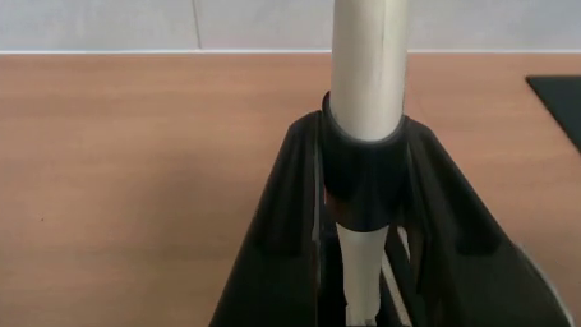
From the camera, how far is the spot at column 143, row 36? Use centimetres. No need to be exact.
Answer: 63
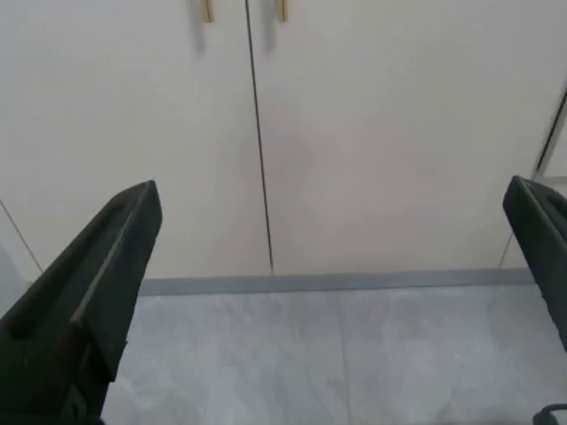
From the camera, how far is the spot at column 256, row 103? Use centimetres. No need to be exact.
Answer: 60
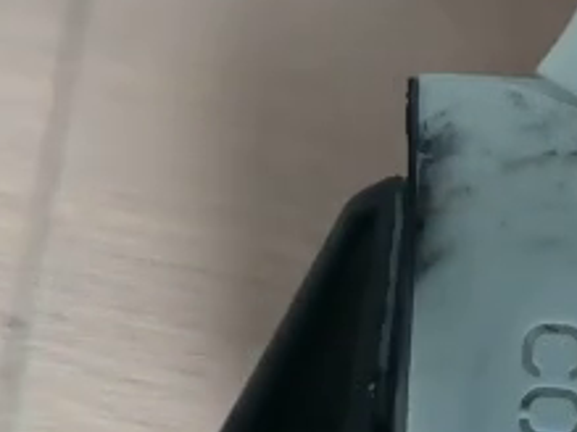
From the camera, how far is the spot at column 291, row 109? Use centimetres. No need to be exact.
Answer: 16
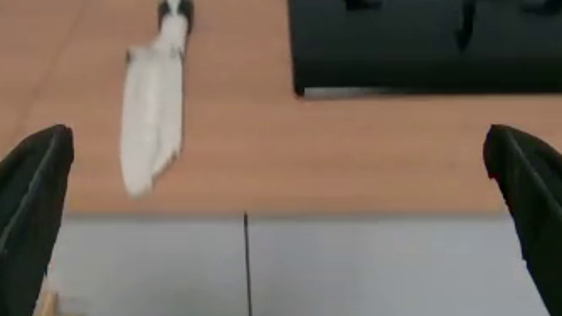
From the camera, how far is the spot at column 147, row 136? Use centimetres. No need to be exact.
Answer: 32
